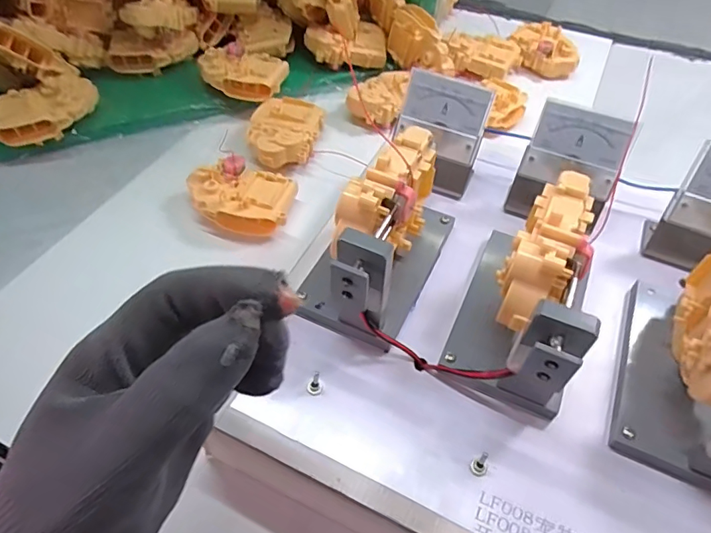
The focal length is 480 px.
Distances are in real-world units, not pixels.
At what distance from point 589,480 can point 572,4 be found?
2.564ft

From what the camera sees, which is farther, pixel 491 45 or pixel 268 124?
pixel 491 45

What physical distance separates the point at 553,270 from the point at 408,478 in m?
0.128

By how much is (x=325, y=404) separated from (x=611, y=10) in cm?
81.7

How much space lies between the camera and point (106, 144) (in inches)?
20.12

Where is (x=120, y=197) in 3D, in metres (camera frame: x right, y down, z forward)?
(-0.230, -0.068, 0.474)

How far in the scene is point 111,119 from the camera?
51.4 cm

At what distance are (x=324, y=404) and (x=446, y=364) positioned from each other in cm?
7.4

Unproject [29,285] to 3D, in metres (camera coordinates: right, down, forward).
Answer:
(-0.282, 0.016, 0.419)

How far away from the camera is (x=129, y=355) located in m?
0.159

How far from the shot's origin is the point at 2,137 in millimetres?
464

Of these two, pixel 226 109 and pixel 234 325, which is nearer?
pixel 234 325

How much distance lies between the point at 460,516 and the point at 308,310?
0.139 metres

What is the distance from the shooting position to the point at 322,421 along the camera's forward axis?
0.266 metres

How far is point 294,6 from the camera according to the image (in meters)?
0.559

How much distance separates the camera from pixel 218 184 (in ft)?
1.431

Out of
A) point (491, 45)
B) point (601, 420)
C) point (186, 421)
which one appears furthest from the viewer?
point (491, 45)

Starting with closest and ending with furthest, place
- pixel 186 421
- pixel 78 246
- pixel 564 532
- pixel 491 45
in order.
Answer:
1. pixel 186 421
2. pixel 564 532
3. pixel 78 246
4. pixel 491 45

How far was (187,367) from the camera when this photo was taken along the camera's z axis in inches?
5.82

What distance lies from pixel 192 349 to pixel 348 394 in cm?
14.2

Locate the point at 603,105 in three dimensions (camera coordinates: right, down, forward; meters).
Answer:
(0.307, -0.200, 0.598)

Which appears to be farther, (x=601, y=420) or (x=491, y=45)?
(x=491, y=45)

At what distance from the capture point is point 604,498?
243mm
